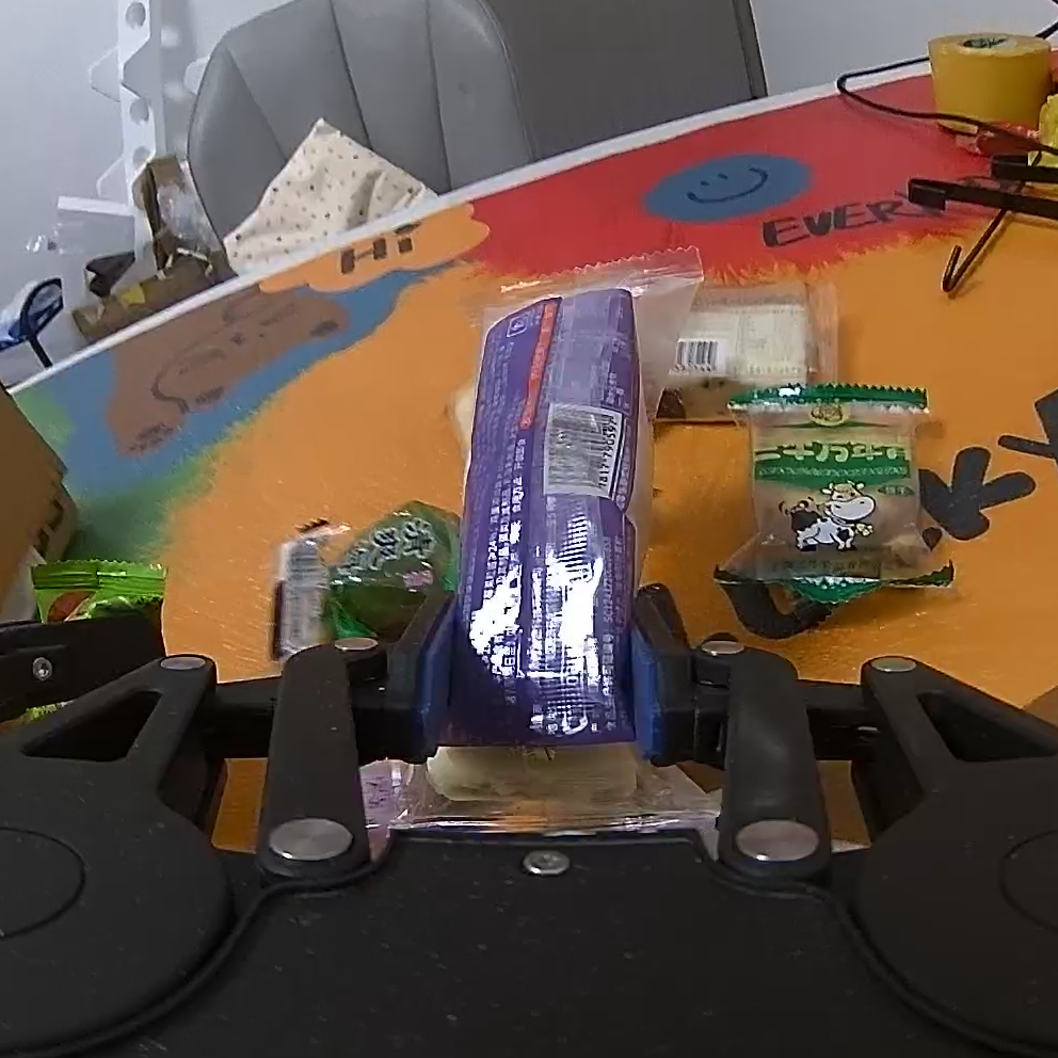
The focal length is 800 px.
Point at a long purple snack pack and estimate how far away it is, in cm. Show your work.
Position in the image: (549, 535)
Edge pixels: (464, 512), (631, 521)
Size in pixels = √((631 − 464)² + (521 − 512)²) = 167 px
Real size ≈ 3.0 cm
Distance = focal length × real size ÷ size in pixels = 800 × 3.0 ÷ 167 = 14.4 cm
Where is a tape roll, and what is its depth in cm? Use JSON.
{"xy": [993, 78], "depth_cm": 38.5}
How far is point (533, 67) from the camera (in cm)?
187.4
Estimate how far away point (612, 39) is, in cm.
185.5
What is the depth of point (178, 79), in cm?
168.5
